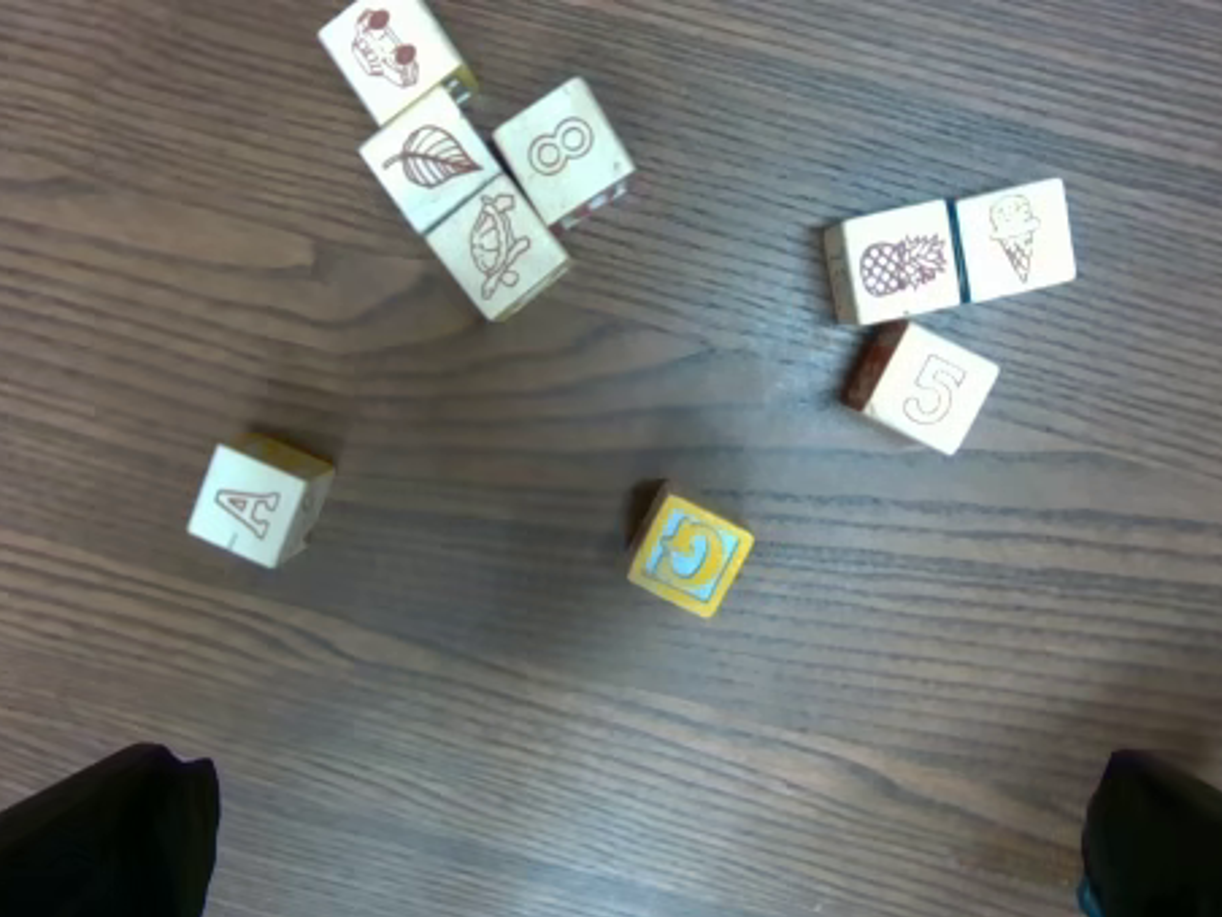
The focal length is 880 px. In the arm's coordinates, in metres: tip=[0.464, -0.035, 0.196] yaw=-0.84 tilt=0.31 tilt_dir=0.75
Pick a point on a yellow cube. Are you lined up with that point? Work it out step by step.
Yellow cube: pixel (696, 545)
Where the gripper would land: (619, 501)
Offset right in the picture ≈ 0.023 m
Offset up in the picture ≈ -0.009 m
Picture right, in the arm's axes = (cos(yaw), sin(yaw)) = (cos(-0.84), sin(-0.84)) = (0.667, -0.745)
Picture up, in the arm's axes = (-sin(yaw), cos(yaw)) = (0.745, 0.667)
Move = offset right × picture right + offset up × picture up = 0.023 × (0.667, -0.745) + (-0.009) × (0.745, 0.667) = (0.009, -0.023) m
Target = tip + move = (0.464, -0.035) + (0.009, -0.023) = (0.473, -0.058) m
Length of the move = √(0.009² + (-0.023)²) = 0.025 m
Lined up (within 0.02 m)? 0.025 ≥ 0.02, so no
